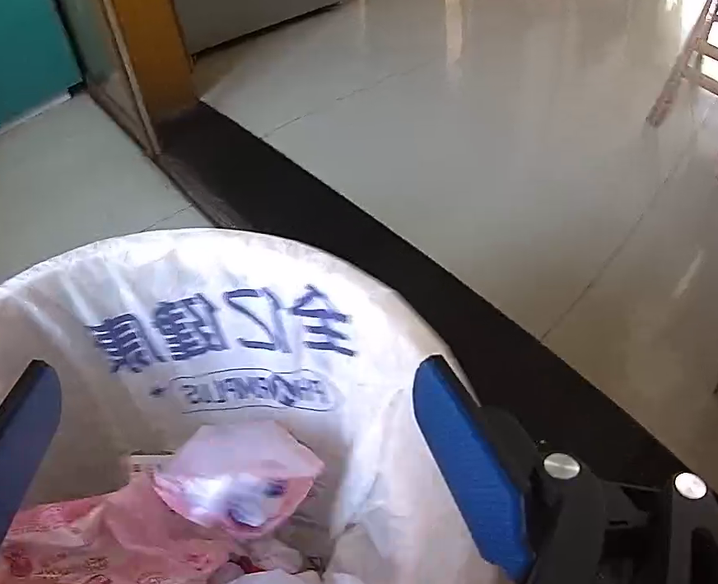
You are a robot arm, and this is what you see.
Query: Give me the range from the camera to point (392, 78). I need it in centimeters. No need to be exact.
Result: 134 cm.
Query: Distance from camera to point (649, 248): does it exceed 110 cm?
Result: No.
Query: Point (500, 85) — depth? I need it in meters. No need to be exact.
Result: 1.29 m.
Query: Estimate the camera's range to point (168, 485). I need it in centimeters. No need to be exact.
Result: 24 cm.
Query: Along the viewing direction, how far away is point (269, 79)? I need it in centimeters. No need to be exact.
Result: 137 cm.
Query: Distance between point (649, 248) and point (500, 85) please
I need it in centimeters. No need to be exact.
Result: 67 cm.
